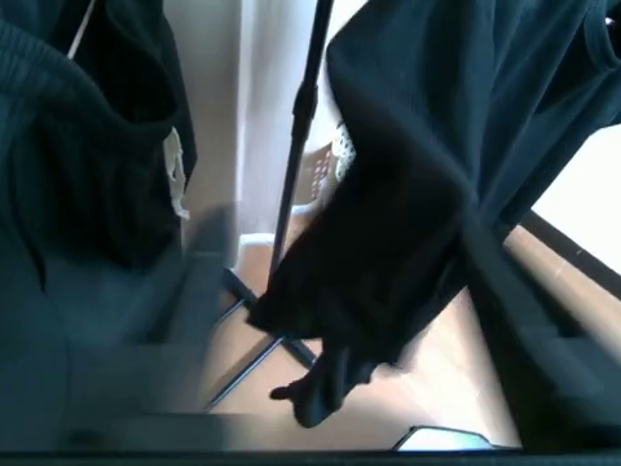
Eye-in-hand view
Euclidean the surface at 400,407–the surface at 607,227 = 0.93m
depth gap the surface at 559,223 vs the surface at 400,407 = 0.33m
the surface at 383,399 observed depth = 1.20m
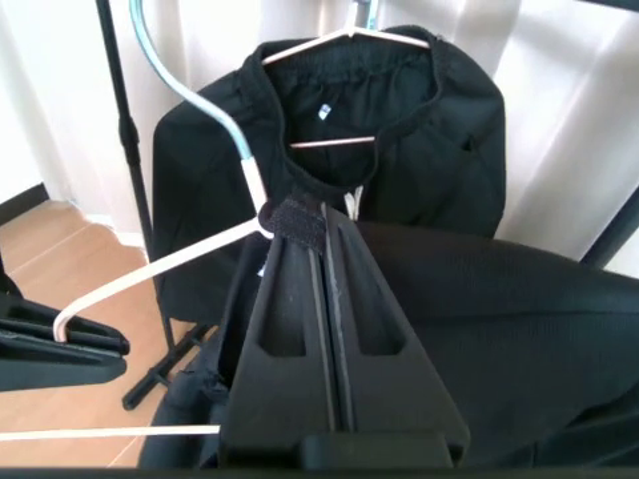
Euclidean the surface at 334,182–the surface at 32,458 = 1.09m
depth gap the surface at 32,458 vs the surface at 188,141 = 0.47m
the surface at 501,180 observed depth = 0.61m
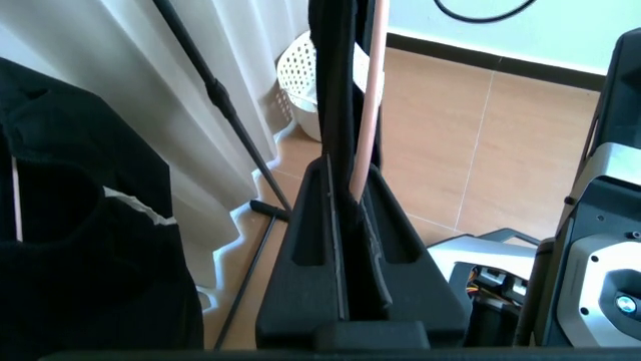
Euclidean the surface at 30,82–the surface at 481,230 = 1.32m
depth gap the surface at 468,54 vs the surface at 223,294 = 0.24m
the surface at 547,301 observed depth = 0.38m
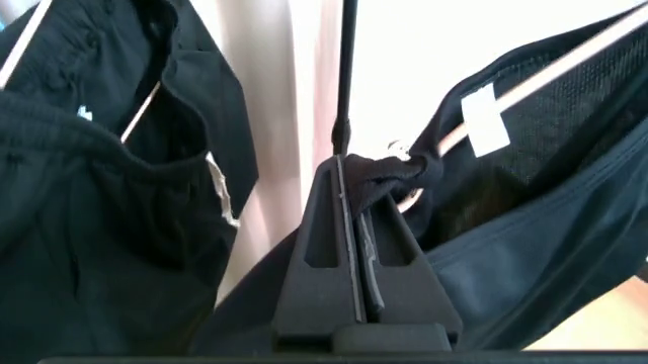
Euclidean the surface at 98,210–the surface at 303,112 = 0.56m
the surface at 178,111 observed depth = 0.35m
